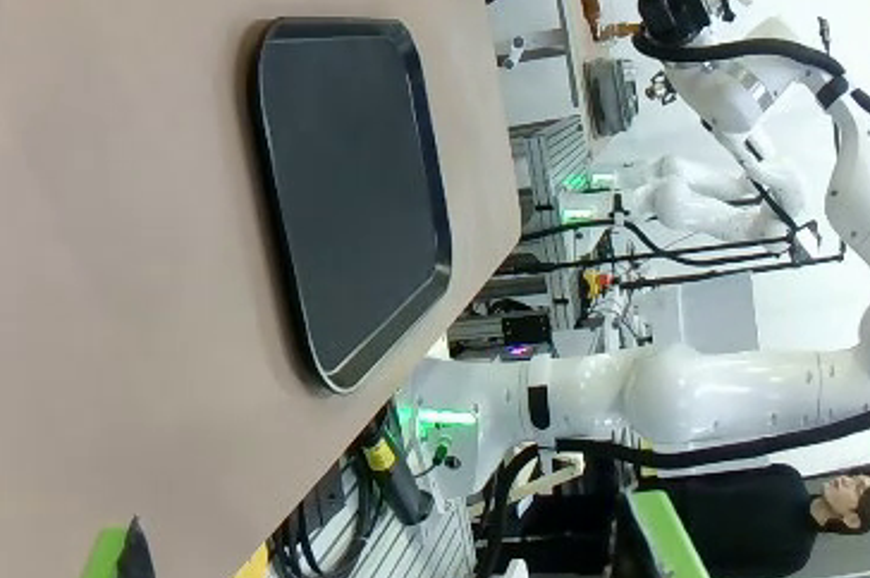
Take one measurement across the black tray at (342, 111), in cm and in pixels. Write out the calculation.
Real span ≈ 28.1 cm
Edges: (324, 19), (385, 353)
Span in pixels = √((385 - 324)² + (353 - 19)²) = 340 px
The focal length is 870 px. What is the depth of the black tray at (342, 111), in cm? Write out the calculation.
Distance from the camera = focal length · real span / span in pixels = 870 · 28.1 / 340 = 71.9 cm
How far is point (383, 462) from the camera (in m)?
0.939
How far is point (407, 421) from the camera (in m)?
1.041
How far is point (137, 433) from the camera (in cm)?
39.9
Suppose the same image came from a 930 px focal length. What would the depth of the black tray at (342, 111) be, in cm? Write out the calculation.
Distance from the camera = focal length · real span / span in pixels = 930 · 28.1 / 340 = 76.9 cm
